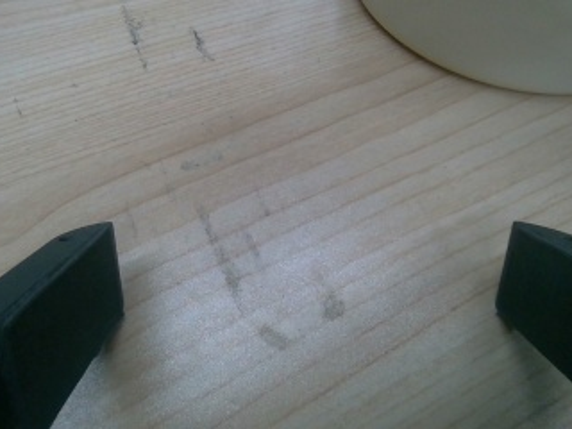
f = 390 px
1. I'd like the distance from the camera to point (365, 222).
114 mm.
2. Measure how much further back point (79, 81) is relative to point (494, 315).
28 mm.
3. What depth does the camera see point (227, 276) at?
105 mm.
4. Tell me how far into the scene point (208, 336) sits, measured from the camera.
99 mm.
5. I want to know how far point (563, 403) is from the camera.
93 mm.
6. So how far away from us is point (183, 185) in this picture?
117 mm.
